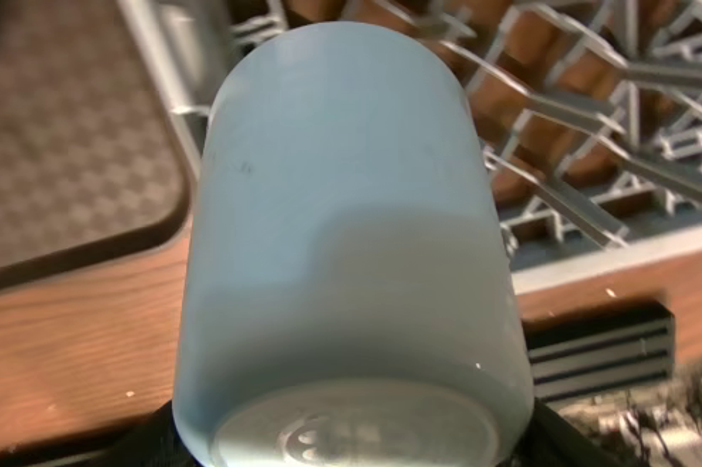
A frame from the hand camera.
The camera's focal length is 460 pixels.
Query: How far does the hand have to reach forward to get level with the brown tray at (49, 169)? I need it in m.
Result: About 0.205m
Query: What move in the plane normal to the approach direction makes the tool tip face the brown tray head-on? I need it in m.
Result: Left: 0.179m / up: 0.001m
